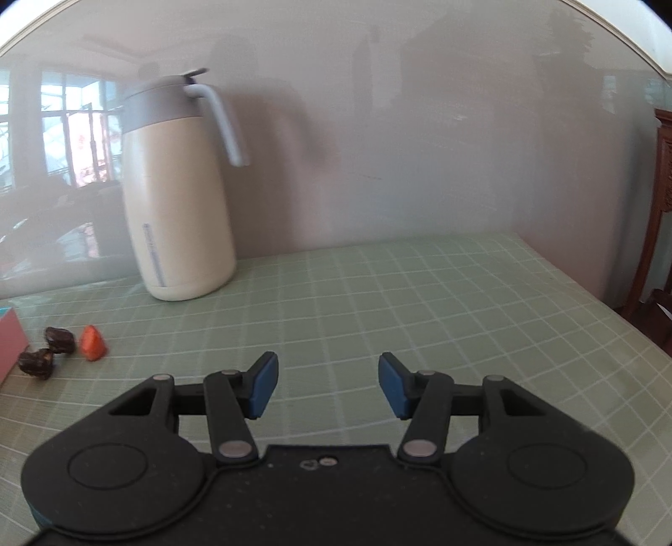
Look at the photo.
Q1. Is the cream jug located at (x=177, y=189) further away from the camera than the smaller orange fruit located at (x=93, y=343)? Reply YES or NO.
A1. YES

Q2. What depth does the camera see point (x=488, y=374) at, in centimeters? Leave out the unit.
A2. 21.1

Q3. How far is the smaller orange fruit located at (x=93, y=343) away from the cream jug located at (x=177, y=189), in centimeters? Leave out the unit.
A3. 18.1

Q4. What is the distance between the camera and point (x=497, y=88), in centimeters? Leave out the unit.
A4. 38.2

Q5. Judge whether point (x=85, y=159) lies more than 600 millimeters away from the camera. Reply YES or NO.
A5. NO

